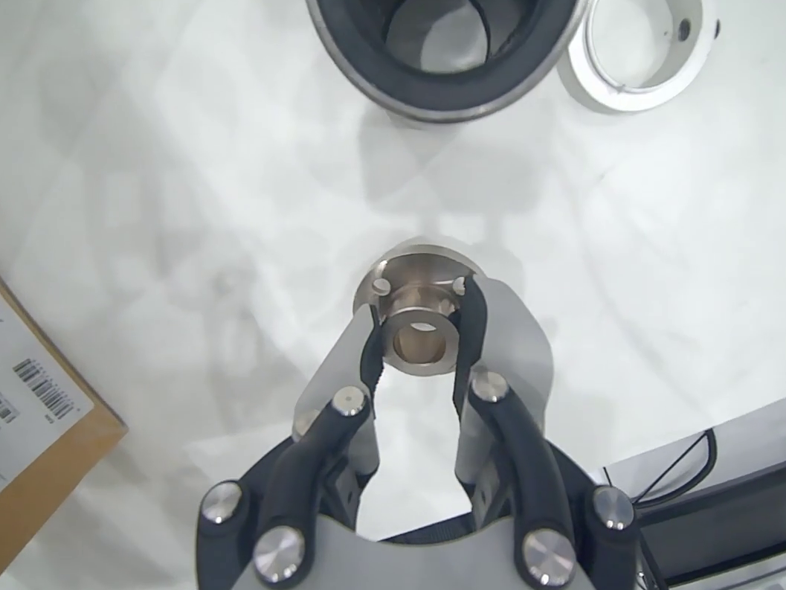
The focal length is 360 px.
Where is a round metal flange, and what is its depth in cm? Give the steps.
Location: (415, 284)
Opposite edges: (394, 367), (430, 244)
Size in the image = sqrt((430 - 394)**2 + (367 - 244)**2) = 128 px
Real size ~ 4.7 cm
Distance = focal length * real size / size in the image = 360 * 4.7 / 128 = 13.2 cm
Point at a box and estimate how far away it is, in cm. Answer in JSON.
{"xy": [39, 426], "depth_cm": 15.9}
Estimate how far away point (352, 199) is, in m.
0.14
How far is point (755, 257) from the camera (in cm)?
14.8
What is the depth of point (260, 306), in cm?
16.6
